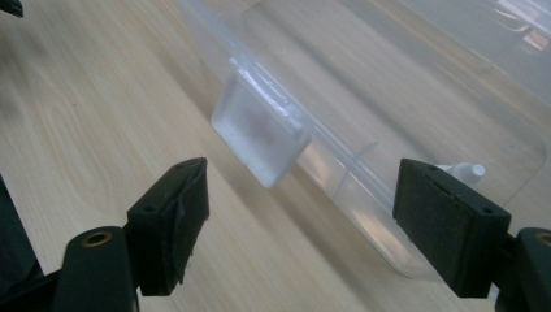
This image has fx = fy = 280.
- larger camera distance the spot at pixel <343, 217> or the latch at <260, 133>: the spot at pixel <343, 217>
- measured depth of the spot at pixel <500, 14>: 28.7 cm
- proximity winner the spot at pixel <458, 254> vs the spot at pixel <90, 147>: the spot at pixel <458, 254>
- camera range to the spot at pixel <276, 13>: 30.5 cm
